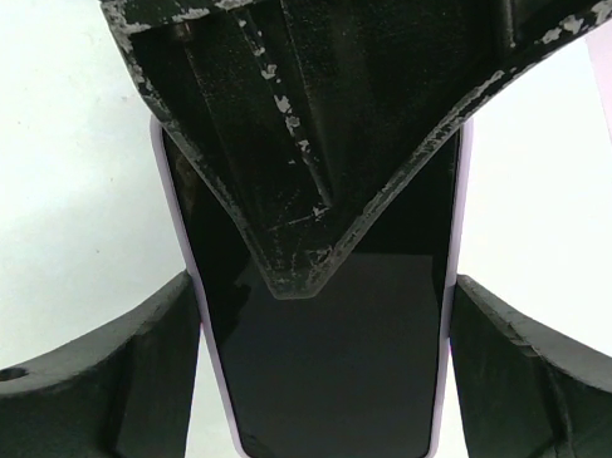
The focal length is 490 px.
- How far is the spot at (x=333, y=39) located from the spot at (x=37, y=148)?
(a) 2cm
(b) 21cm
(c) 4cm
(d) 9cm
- (b) 21cm
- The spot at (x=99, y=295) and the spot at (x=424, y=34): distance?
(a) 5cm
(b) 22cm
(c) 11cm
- (b) 22cm
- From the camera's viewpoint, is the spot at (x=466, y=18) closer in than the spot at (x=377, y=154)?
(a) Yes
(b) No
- (a) Yes
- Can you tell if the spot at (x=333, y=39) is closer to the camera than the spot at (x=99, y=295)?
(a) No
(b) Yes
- (b) Yes
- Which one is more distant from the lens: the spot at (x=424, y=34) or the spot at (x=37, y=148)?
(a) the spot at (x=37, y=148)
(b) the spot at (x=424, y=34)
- (a) the spot at (x=37, y=148)
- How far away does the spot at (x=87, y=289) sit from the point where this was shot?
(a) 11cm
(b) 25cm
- (b) 25cm
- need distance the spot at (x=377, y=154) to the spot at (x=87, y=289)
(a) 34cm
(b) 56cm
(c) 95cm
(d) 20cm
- (d) 20cm
